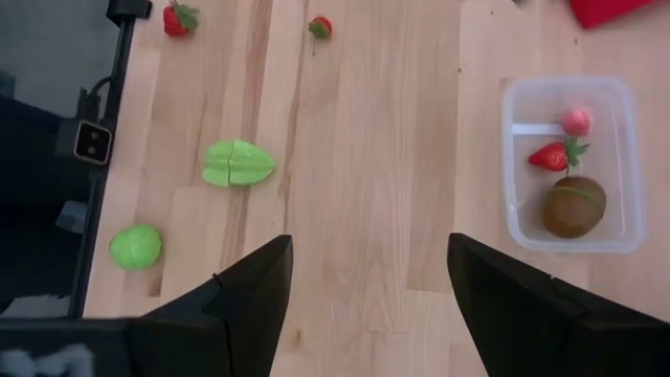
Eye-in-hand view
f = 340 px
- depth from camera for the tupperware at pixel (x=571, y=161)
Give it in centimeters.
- Approximately 34.7 cm.
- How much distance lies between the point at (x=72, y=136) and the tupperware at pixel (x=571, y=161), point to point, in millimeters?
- Estimated: 535 mm.
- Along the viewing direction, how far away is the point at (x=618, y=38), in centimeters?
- The depth is 38.6 cm.
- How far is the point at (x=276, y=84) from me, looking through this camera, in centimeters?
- Its depth is about 41.5 cm.
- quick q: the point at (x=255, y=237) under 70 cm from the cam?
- Yes
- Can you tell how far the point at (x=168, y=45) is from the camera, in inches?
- I'd estimate 17.2 in.
